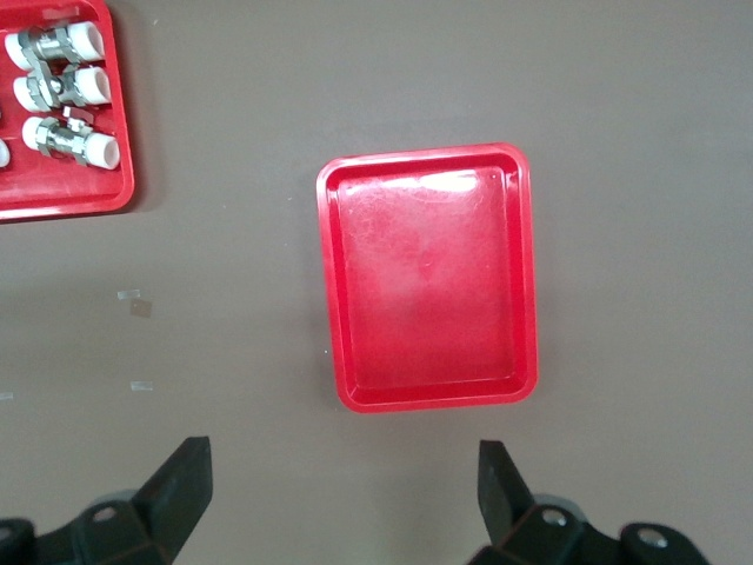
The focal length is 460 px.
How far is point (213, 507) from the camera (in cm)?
66.3
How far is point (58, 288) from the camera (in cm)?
62.6
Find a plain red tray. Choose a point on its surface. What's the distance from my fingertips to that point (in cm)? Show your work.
Where the fingertips would meet: pixel (349, 450), depth ≈ 16.4 cm
Plain red tray: pixel (430, 277), depth ≈ 60.6 cm
Ahead = object depth - fingertip depth = 60.6 - 16.4 = 44.2 cm
Right of the fingertips ≈ 7.8 cm
Down from the fingertips ≈ -6.9 cm
Straight-line distance = √(ahead² + right² + down²) = √(44.2² + 7.8² + (-6.9)²) = 45.4 cm
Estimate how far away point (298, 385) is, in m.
0.633
